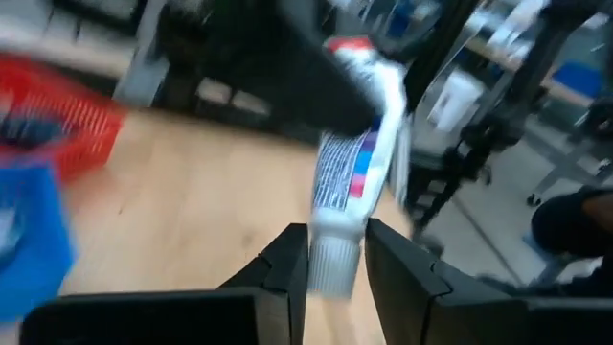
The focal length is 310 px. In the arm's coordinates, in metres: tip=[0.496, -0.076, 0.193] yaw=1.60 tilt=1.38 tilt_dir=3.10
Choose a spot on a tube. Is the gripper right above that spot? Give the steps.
Tube: pixel (351, 182)
Where the gripper would land: (337, 229)
Offset right in the picture ~ -0.001 m
Offset up in the picture ~ 0.005 m
Picture right, in the arm's axes = (cos(yaw), sin(yaw)) = (cos(1.60), sin(1.60)) = (-0.029, 1.000)
Picture up, in the arm's axes = (-sin(yaw), cos(yaw)) = (-1.000, -0.029)
Move = offset right * picture right + offset up * picture up = -0.001 * (-0.029, 1.000) + 0.005 * (-1.000, -0.029) = (-0.005, -0.001) m
Target = tip + move = (0.496, -0.076) + (-0.005, -0.001) = (0.491, -0.077) m
Length of the move = sqrt((-0.005)**2 + (-0.001)**2) = 0.005 m
Lined up (within 0.02 m)? 0.005 < 0.02, so yes
